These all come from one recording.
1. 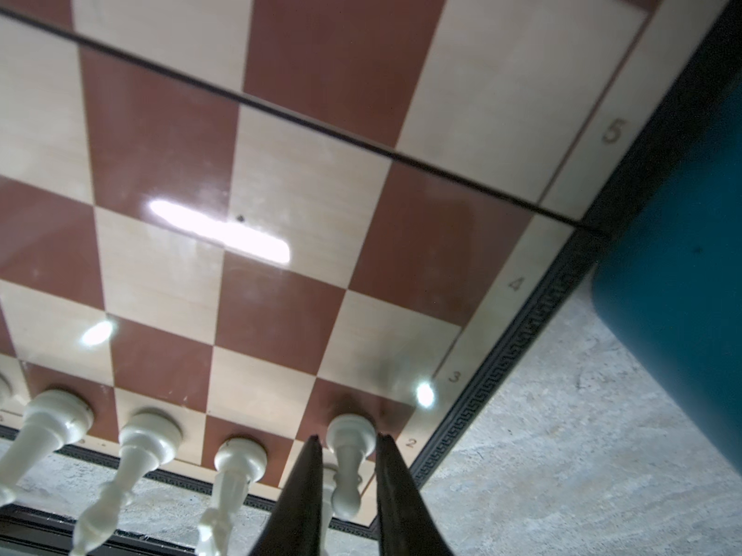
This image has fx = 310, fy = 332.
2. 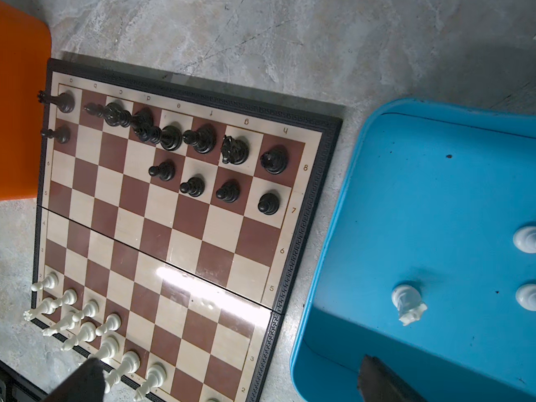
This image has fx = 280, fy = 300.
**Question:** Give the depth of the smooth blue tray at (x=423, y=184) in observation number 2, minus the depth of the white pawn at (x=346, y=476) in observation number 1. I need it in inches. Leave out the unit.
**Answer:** 4.0

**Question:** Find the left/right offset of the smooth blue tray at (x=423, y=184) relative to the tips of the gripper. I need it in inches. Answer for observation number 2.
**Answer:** 5.3 to the right

